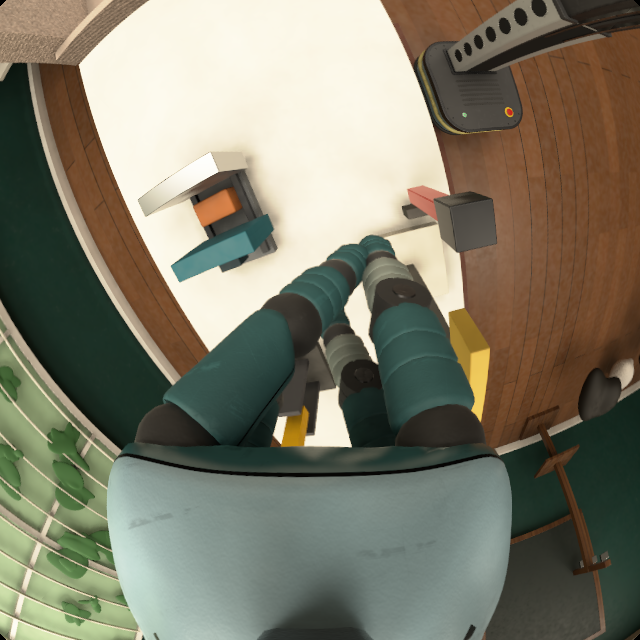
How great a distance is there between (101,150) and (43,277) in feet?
2.962

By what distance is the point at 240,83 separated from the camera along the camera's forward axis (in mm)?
405

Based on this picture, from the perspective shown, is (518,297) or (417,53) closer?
(417,53)

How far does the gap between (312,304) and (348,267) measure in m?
0.027

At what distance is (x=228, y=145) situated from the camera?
48.8 centimetres

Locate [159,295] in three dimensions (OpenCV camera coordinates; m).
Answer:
(-1.136, -0.173, 1.678)

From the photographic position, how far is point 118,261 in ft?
5.065

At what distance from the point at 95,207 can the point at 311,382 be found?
1896mm

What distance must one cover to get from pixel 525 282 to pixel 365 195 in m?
1.512

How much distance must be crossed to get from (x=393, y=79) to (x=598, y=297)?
7.688ft

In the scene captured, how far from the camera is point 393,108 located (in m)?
0.422

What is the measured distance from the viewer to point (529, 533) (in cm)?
151.2

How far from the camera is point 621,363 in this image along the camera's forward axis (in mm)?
1318

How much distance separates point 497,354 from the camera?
1732 mm

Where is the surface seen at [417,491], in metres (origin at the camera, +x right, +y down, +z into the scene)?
(0.013, 0.023, 0.030)

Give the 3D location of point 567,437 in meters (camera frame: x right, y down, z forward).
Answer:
(3.097, 1.470, 2.137)

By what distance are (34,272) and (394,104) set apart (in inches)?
80.81

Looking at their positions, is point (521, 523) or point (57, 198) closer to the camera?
point (57, 198)

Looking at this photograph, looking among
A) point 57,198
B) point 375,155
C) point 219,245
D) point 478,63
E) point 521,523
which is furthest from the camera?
point 521,523

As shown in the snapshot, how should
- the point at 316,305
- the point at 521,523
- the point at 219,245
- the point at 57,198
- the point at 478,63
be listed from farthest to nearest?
the point at 521,523
the point at 57,198
the point at 478,63
the point at 219,245
the point at 316,305

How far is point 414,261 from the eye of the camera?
580mm

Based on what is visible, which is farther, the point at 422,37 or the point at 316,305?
the point at 422,37

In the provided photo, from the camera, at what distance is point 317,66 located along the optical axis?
0.381 metres
